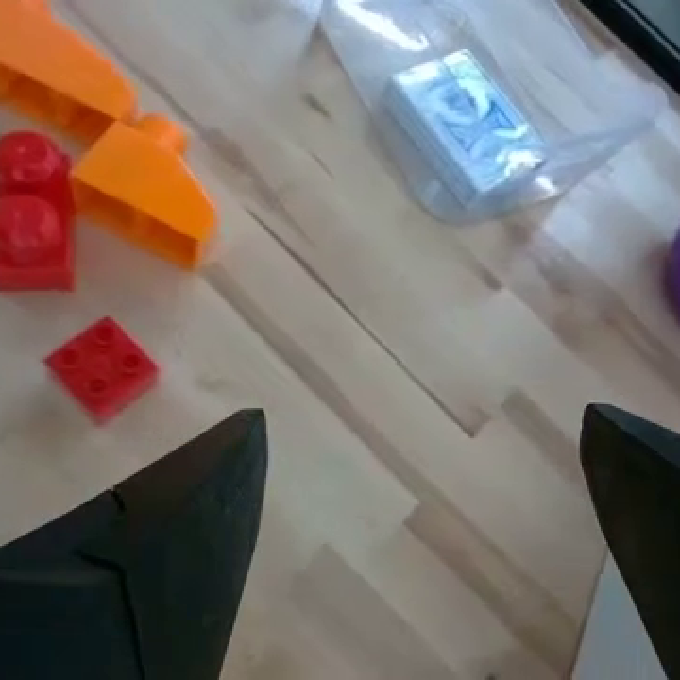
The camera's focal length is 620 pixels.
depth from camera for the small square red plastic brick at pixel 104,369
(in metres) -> 0.249m
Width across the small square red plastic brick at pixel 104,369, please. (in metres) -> 0.031m
